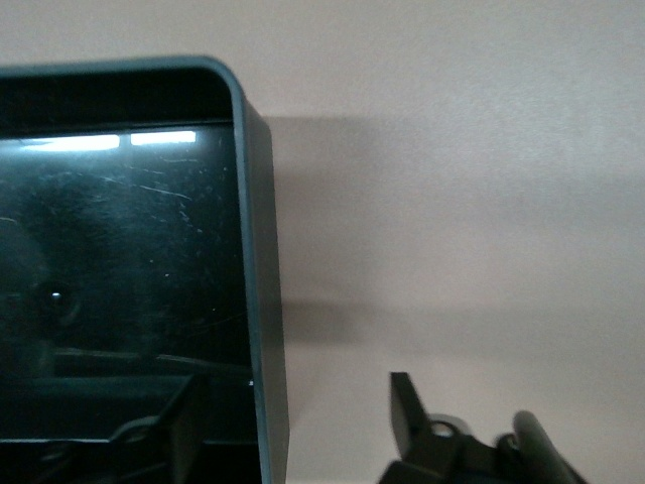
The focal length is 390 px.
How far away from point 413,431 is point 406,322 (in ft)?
0.48

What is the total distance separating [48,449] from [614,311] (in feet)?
0.97

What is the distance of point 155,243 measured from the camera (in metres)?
0.25

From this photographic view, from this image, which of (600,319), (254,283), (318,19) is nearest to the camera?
(254,283)

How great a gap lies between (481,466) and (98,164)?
0.819 ft

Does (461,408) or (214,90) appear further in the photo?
(461,408)

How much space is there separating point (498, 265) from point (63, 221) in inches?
10.90

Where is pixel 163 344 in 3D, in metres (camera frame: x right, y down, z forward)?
(-0.108, 0.068, 0.261)

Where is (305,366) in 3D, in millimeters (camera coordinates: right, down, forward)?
(-13, 84, 268)

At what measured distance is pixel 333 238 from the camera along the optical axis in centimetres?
24.8

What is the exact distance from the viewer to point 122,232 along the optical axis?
0.806 feet

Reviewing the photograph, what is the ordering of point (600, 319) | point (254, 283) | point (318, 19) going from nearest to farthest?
point (254, 283), point (318, 19), point (600, 319)

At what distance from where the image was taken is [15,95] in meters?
0.15

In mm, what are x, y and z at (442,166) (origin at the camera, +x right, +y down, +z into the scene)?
(71, -46, 235)

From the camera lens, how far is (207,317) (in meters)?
0.26

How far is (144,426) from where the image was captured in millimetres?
115

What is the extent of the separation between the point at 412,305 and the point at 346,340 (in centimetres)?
5.0

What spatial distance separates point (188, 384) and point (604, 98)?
26.2 cm

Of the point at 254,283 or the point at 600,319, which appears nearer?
the point at 254,283

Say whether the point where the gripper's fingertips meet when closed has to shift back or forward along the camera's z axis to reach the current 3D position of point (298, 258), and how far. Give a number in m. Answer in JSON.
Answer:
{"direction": "forward", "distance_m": 0.088}

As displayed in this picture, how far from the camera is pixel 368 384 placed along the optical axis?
268mm

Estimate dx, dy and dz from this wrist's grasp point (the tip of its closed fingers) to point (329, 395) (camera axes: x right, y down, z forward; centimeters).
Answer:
(1.4, 4.7, 10.8)

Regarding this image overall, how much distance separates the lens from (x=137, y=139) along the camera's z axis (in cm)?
23.3

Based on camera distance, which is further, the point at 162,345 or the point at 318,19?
the point at 162,345

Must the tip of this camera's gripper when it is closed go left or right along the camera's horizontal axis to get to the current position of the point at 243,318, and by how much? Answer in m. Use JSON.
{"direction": "left", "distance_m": 0.043}

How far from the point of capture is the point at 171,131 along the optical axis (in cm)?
23.1

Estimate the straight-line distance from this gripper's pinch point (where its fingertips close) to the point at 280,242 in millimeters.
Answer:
105
